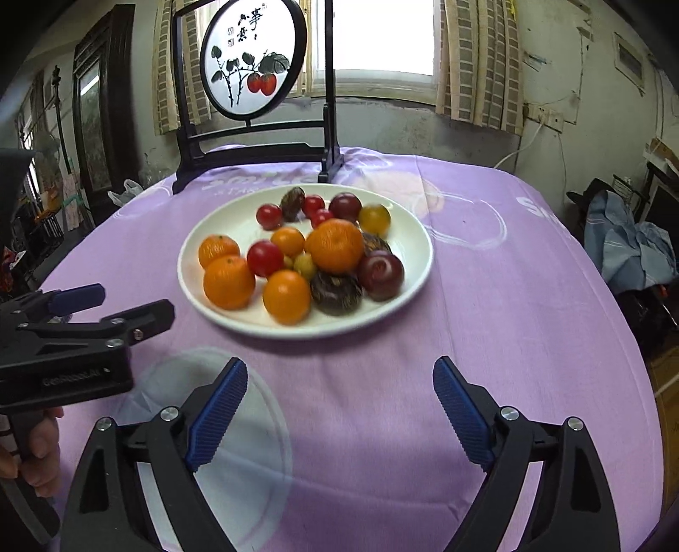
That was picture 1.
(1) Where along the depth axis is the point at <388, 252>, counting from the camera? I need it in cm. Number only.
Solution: 20.8
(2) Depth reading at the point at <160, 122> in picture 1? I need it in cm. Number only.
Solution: 80.2
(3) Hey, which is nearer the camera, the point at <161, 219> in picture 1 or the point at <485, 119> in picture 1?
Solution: point at <161, 219> in picture 1
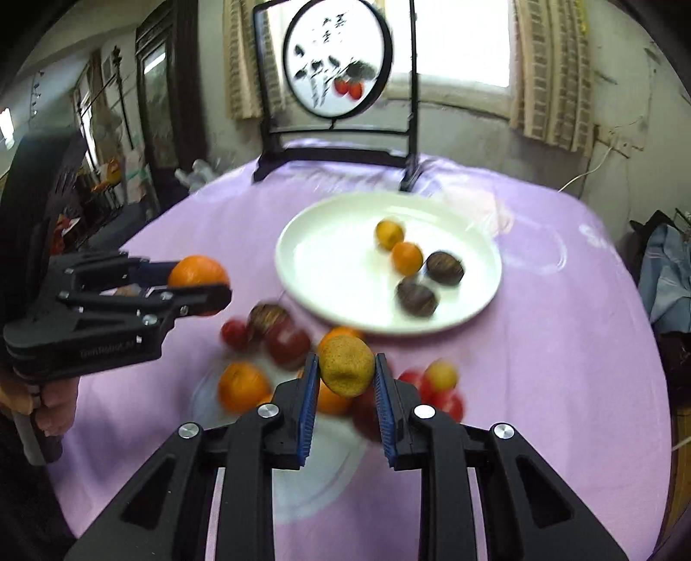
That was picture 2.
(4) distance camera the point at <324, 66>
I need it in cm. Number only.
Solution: 38.1
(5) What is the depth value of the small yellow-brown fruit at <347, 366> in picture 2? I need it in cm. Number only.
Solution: 11.2
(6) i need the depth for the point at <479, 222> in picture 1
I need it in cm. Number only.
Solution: 31.6
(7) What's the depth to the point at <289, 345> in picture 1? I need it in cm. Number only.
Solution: 19.3
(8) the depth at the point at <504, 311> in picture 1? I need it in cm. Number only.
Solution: 20.9
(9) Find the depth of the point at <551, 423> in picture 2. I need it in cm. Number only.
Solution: 15.4
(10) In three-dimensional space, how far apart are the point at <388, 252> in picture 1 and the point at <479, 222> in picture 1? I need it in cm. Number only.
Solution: 19.7
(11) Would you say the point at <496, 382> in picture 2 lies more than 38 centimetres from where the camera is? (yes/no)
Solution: no
